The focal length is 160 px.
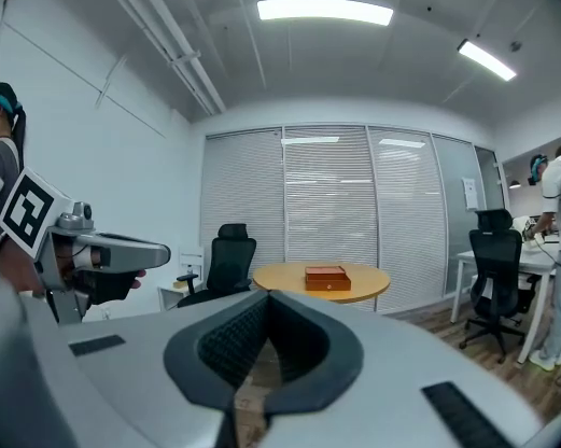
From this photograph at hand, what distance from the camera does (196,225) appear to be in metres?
1.911

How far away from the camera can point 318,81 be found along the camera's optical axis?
1.848 metres

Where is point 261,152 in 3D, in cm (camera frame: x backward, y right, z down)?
(-190.5, -23.9, -89.4)

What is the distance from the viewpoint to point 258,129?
1.905 metres

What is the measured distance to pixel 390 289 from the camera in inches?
66.96

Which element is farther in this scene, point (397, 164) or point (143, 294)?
point (397, 164)

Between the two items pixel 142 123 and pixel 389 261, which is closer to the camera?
pixel 142 123

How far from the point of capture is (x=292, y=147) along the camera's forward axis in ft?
6.135

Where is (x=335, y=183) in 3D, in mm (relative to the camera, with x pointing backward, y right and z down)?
(-1811, 643, -466)

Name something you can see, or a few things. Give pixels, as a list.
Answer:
- box (328, 278)

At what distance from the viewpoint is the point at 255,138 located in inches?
75.43

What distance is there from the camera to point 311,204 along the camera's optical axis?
1.831 m

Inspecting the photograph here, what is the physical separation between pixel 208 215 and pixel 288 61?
255.9cm

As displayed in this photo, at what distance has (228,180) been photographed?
1.927 m

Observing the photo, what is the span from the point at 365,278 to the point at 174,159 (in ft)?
7.762

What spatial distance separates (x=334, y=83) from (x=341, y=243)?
2.252 meters

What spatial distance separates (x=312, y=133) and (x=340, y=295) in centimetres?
185.7
